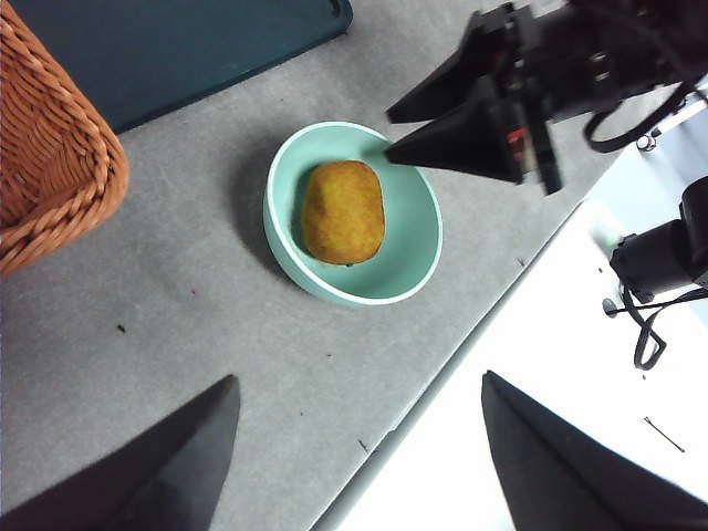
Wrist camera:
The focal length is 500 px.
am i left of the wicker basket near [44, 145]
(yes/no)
No.

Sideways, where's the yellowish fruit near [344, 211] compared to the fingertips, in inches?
Left 0.5 inches.

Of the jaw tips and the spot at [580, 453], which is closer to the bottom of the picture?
The spot at [580, 453].

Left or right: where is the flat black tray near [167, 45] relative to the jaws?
Left.

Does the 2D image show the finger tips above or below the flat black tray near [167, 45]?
Below.

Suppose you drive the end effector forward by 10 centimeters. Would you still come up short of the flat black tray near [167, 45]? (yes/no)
Yes.

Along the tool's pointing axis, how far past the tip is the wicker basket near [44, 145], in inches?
5.9 inches.

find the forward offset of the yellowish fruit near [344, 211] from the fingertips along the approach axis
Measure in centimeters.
20.3 centimeters.

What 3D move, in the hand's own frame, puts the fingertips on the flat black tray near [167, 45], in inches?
Left 5.2 inches / up 3.6 inches / forward 10.3 inches.

